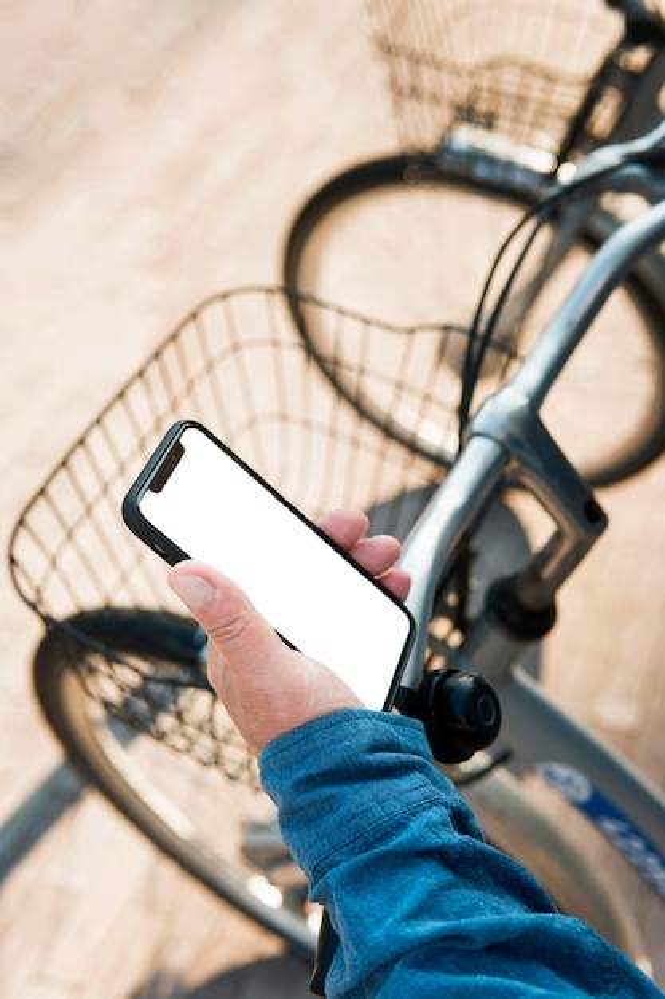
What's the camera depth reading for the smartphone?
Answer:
The smartphone is at a depth of 0.620 m.
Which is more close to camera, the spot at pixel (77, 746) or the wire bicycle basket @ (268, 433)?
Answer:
Of the spot at pixel (77, 746) and the wire bicycle basket @ (268, 433), nearest the camera position is the spot at pixel (77, 746).
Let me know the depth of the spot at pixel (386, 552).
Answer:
As far as I can tell, the spot at pixel (386, 552) is 0.649 m from the camera.
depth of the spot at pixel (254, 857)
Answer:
The range from the camera to the spot at pixel (254, 857) is 1.061 m.
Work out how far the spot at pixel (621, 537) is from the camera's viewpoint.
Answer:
The spot at pixel (621, 537) is at a depth of 1.382 m.
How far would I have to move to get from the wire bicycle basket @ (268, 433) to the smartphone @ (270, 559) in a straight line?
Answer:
The Euclidean distance from the wire bicycle basket @ (268, 433) to the smartphone @ (270, 559) measures 0.745 m.
